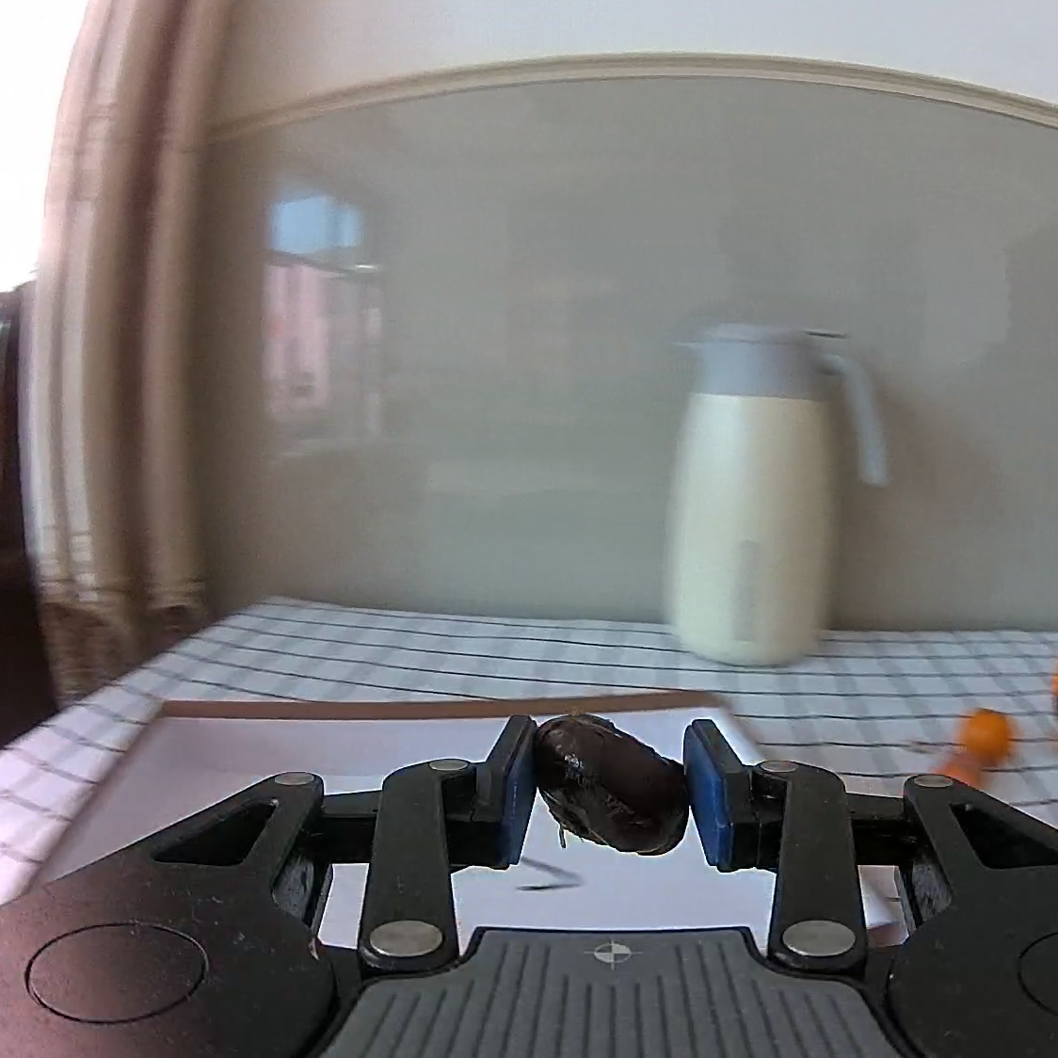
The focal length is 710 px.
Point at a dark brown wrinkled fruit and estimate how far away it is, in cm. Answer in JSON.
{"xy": [612, 795], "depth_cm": 12.7}
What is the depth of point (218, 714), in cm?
35.0
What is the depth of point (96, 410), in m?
0.558
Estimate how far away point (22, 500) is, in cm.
60.0
